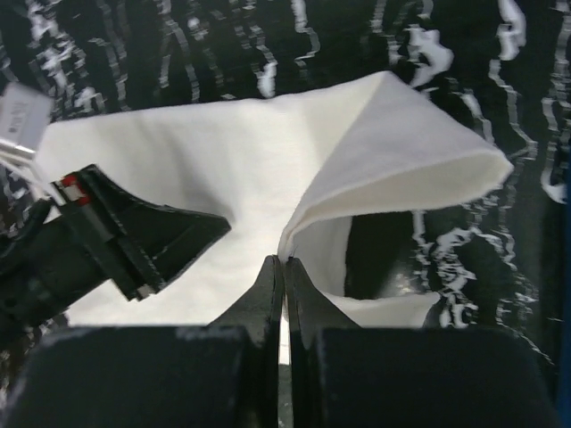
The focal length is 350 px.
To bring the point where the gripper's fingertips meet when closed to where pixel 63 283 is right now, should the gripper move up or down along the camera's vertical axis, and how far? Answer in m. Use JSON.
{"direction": "down", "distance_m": 0.023}

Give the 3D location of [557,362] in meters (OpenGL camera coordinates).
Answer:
(0.206, -0.111, -0.266)

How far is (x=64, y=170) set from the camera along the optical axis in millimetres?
370

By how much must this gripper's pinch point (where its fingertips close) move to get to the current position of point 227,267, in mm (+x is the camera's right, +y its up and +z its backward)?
(-58, -28, -185)

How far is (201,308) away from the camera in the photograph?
1.158 ft

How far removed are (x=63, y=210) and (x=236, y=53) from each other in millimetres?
182

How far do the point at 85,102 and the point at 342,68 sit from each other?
0.840 ft

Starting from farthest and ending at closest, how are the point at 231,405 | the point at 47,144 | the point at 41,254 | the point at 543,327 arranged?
1. the point at 47,144
2. the point at 543,327
3. the point at 41,254
4. the point at 231,405

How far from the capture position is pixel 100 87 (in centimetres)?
33.7

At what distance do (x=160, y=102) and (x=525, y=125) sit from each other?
0.982 feet

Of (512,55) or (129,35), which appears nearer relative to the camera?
(512,55)

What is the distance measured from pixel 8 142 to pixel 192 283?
19.5 cm

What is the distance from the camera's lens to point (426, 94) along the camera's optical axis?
258 mm

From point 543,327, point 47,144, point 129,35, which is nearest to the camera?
point 543,327

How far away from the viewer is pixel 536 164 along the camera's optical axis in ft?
0.804

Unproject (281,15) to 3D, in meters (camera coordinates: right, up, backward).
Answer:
(-0.006, 0.161, -0.276)

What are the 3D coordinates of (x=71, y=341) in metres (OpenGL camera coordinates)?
(-0.021, -0.012, -0.033)

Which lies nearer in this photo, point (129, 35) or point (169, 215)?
point (169, 215)

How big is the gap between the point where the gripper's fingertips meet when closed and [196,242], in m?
0.156

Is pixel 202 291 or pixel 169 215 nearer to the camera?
pixel 169 215

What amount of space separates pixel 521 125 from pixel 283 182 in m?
0.182

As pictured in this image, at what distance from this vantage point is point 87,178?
22.4 cm

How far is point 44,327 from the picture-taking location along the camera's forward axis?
16.86 inches

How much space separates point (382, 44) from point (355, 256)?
16.7 cm

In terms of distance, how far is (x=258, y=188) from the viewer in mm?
310

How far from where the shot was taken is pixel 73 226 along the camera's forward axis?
0.217m

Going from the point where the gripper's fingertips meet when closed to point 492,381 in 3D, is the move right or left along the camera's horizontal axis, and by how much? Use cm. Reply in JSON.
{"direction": "right", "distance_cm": 2.0}
